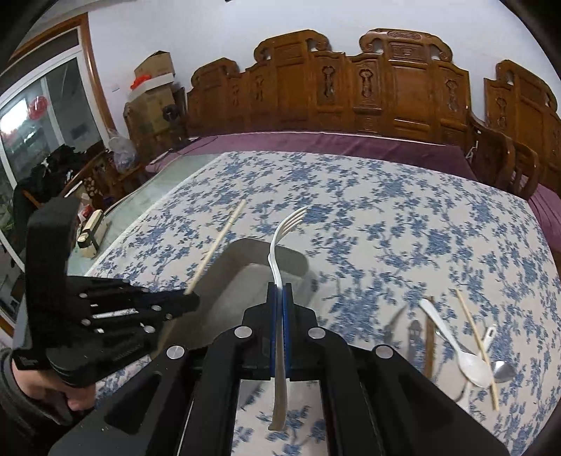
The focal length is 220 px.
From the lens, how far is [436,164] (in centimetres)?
67.6

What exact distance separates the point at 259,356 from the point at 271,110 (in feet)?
4.76

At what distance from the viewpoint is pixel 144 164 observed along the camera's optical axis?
1489 millimetres

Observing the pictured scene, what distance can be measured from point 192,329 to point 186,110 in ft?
6.55

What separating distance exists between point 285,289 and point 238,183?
481 millimetres

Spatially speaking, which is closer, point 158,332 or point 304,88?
point 158,332

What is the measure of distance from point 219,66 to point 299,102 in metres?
0.77

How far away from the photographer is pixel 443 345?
0.580 ft

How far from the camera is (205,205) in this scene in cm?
50.5

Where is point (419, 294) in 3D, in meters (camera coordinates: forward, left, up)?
(0.236, -0.187, -0.077)

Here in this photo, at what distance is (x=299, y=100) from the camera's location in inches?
43.82

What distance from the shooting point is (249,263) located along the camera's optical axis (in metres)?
0.33

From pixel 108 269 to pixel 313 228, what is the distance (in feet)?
1.57

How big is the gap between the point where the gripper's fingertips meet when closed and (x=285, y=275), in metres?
0.18

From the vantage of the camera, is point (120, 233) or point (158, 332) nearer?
point (158, 332)

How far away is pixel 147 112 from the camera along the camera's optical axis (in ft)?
4.46

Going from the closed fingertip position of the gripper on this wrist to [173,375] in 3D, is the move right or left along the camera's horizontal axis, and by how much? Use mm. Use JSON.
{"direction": "left", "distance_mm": 35}

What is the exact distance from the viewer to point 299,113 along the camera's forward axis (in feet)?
3.79

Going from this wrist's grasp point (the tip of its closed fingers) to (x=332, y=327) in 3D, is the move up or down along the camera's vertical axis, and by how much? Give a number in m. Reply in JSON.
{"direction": "down", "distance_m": 0.071}

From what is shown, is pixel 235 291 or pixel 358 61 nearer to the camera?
pixel 235 291

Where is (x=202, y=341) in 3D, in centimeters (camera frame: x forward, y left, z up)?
(24.7, 10.0, -13.7)

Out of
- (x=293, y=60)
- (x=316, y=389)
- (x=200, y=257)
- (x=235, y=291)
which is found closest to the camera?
(x=316, y=389)

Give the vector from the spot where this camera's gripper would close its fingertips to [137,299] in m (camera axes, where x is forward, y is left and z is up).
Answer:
(0.026, 0.126, -0.019)

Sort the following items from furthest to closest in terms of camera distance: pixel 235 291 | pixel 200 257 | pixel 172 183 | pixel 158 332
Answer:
pixel 172 183, pixel 200 257, pixel 235 291, pixel 158 332

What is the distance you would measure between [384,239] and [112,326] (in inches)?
14.13

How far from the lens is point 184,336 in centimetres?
24.5

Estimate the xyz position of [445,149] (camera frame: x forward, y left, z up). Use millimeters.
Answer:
(753, -806, 424)
